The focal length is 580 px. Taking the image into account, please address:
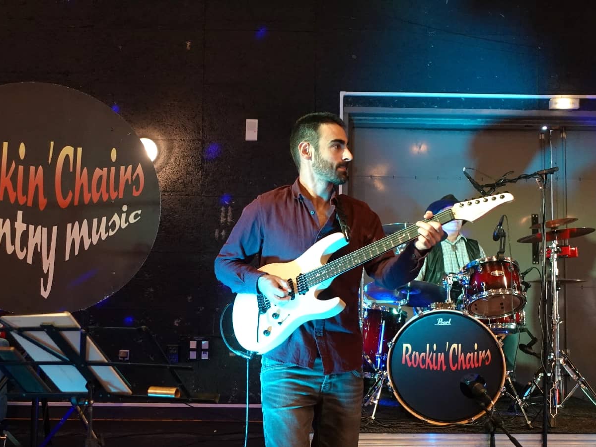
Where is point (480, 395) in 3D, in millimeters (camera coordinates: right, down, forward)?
(1371, 1296, 4384)

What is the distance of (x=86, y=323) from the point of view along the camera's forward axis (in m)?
5.52

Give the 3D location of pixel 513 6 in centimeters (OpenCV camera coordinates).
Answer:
(219, -220, 592)

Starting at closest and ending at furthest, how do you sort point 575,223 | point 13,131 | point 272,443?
point 272,443, point 13,131, point 575,223

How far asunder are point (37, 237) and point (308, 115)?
9.07 feet

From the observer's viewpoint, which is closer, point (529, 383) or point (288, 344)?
point (288, 344)

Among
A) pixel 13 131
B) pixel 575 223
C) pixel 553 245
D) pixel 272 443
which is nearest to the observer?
pixel 272 443

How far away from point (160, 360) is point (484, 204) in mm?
3257

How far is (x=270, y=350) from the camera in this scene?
8.82ft

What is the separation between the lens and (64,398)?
2996 millimetres

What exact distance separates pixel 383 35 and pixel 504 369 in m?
3.38

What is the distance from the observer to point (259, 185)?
5.69 m

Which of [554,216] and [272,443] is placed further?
[554,216]

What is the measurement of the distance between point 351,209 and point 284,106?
2992mm

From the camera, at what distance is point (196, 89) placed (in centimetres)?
575

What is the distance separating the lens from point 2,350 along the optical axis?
2.91 meters

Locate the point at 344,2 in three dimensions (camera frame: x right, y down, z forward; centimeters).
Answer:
(47, -223, 584)

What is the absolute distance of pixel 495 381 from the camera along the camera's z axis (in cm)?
465

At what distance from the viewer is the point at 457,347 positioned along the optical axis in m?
4.63

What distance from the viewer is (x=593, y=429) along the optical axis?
4.79 meters

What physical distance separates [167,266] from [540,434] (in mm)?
3591

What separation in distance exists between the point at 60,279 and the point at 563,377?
5044mm

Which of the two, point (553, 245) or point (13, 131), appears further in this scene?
point (553, 245)
